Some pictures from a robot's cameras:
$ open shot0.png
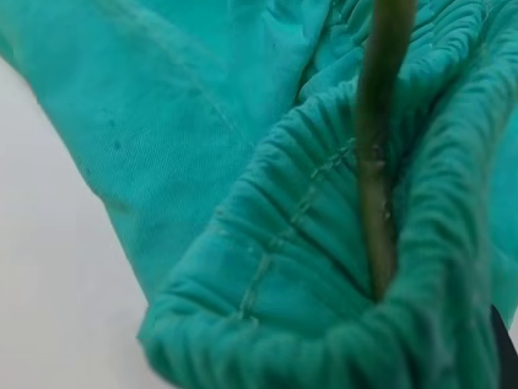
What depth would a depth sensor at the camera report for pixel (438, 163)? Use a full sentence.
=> Looking through the camera, pixel (438, 163) is about 6.6 centimetres away.
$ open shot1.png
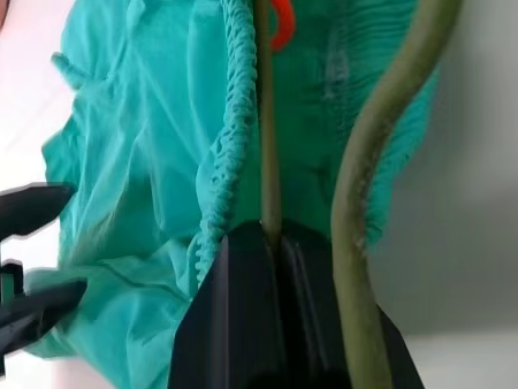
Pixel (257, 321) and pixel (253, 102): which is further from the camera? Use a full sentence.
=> Between pixel (257, 321) and pixel (253, 102), the greater distance from the camera belongs to pixel (253, 102).
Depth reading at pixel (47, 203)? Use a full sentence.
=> The camera is separated from pixel (47, 203) by 25.2 centimetres.
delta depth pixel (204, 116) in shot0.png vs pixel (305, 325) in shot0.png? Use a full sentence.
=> Along the optical axis, pixel (204, 116) in shot0.png is offset behind pixel (305, 325) in shot0.png by 6.0 centimetres.
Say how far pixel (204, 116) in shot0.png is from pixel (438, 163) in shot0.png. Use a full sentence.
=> The actual distance between pixel (204, 116) in shot0.png and pixel (438, 163) in shot0.png is close to 7.5 centimetres.
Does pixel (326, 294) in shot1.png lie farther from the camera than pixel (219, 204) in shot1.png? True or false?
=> false
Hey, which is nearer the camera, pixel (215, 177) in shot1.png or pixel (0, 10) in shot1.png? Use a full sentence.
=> Between pixel (215, 177) in shot1.png and pixel (0, 10) in shot1.png, the lens is nearest to pixel (215, 177) in shot1.png.
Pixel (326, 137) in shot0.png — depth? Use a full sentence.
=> The estimated depth of pixel (326, 137) in shot0.png from the camera is 7.1 centimetres.
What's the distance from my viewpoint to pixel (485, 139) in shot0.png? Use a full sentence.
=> From the lens, pixel (485, 139) in shot0.png is about 6.8 centimetres away.
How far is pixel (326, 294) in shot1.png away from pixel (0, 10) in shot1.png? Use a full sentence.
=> Taking depth into account, pixel (326, 294) in shot1.png and pixel (0, 10) in shot1.png are 73.8 centimetres apart.
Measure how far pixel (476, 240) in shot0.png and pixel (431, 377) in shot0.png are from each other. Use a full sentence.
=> Pixel (431, 377) in shot0.png lies at a distance from pixel (476, 240) in shot0.png of about 2.0 centimetres.
